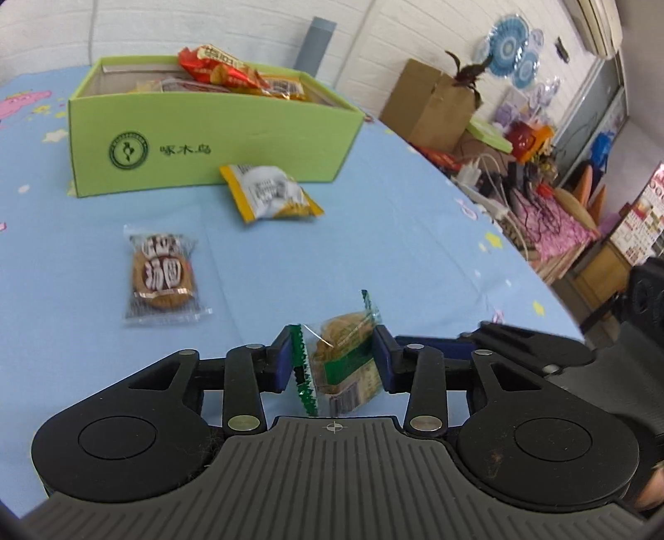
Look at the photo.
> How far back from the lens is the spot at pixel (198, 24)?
488 millimetres.
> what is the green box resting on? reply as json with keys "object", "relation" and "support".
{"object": "green box", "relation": "on", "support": "table with a blue cloth"}
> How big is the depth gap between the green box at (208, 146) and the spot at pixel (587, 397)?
142 millimetres.
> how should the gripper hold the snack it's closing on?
squeeze it gently so what's inside the wrapper doesn't get crushed.
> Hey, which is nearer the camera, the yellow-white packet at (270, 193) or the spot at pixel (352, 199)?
The yellow-white packet at (270, 193).
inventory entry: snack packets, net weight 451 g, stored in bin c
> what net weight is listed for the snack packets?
the listed net weight is 451 g.
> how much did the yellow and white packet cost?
can't tell from the photo
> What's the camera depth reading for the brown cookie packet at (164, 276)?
159 millimetres.
